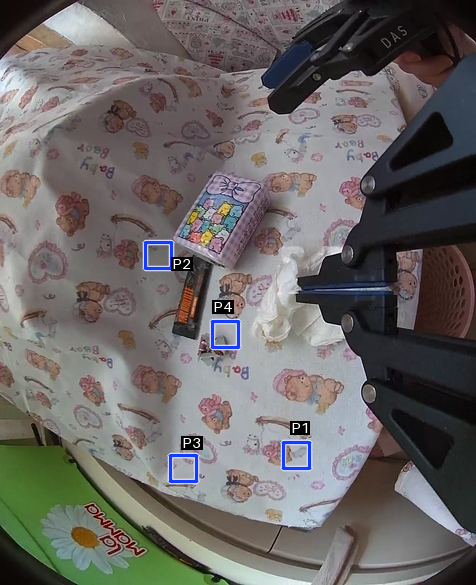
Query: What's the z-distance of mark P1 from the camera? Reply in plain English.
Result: It's 133mm away.
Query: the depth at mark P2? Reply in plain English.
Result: I'd say 183mm.
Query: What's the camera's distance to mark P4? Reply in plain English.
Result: Around 175mm.
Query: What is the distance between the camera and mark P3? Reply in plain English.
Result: Roughly 153mm.
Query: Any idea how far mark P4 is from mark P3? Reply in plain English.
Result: ~135mm
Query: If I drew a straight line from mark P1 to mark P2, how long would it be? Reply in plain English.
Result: My estimate is 197mm.
